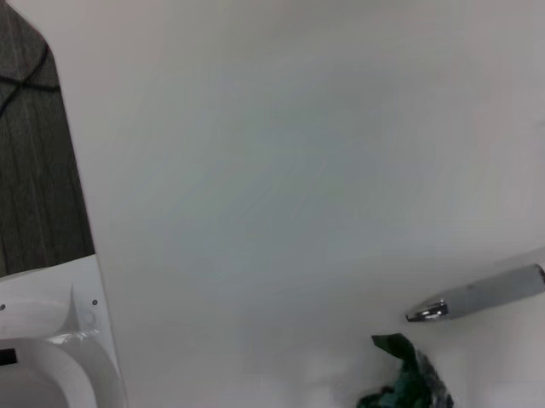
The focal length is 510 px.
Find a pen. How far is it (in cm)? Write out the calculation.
Location: (478, 294)
Opposite edges: (471, 283), (479, 310)
Size in the image = √((479 - 471)² + (310 - 283)²) = 28 px
Actual size ≈ 1.1 cm
Depth = focal length · actual size / size in the image = 510 · 1.1 / 28 = 20.0 cm
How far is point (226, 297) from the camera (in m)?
0.220
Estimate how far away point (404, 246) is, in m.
0.217
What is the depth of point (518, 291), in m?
0.203
